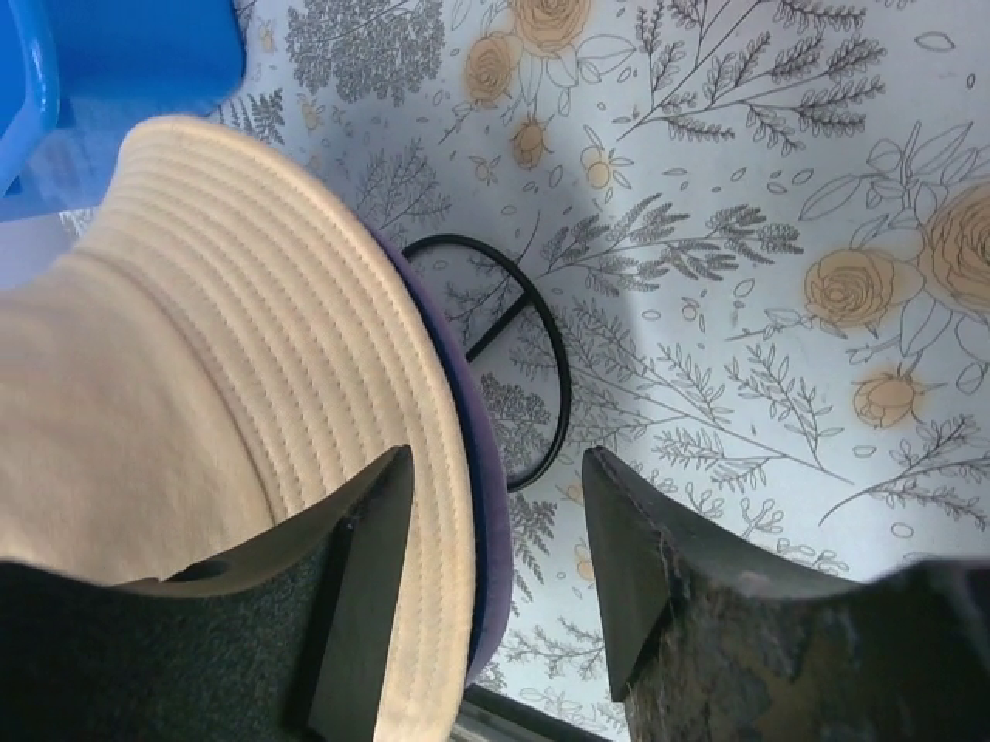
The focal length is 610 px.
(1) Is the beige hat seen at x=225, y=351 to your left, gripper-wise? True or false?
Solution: True
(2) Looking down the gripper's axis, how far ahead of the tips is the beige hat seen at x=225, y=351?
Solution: 48 mm
